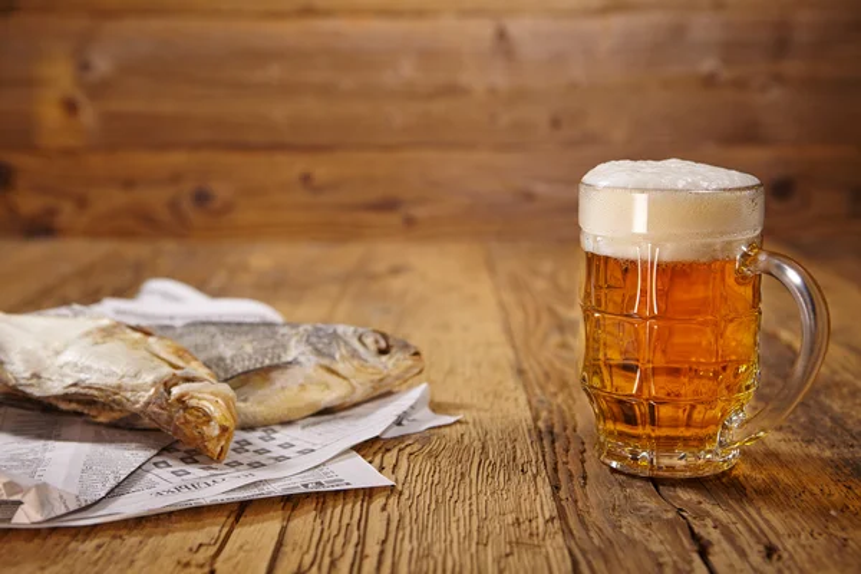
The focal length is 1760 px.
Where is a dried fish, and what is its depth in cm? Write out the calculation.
Position in the image: (296, 363)
Edges: (149, 329), (419, 372)
Span in the image = √((419 − 149)² + (372 − 329)²) = 273 px
Real span ≈ 15.5 cm
Distance from the camera = focal length × real span ÷ span in the image = 1760 × 15.5 ÷ 273 = 99.9 cm
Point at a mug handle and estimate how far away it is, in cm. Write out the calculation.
Position in the image: (808, 337)
Edges: (782, 421), (795, 261)
Span in the image = √((795 − 782)² + (421 − 261)²) = 161 px
Real span ≈ 7.6 cm
Distance from the camera = focal length × real span ÷ span in the image = 1760 × 7.6 ÷ 161 = 83.1 cm
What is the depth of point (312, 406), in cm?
97.1
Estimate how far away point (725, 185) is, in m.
0.845
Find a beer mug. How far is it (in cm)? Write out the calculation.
Position in the image: (680, 314)
Edges: (672, 160), (695, 475)
Span in the image = √((695 − 672)² + (475 − 160)²) = 316 px
Real span ≈ 15.4 cm
Distance from the camera = focal length × real span ÷ span in the image = 1760 × 15.4 ÷ 316 = 85.8 cm
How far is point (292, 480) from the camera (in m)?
0.861
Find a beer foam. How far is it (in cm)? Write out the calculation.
Position in the image: (669, 210)
Edges: (580, 208), (764, 211)
Span in the image = √((764 − 580)² + (211 − 208)²) = 184 px
Real span ≈ 8.8 cm
Distance from the camera = focal length × real span ÷ span in the image = 1760 × 8.8 ÷ 184 = 84.2 cm
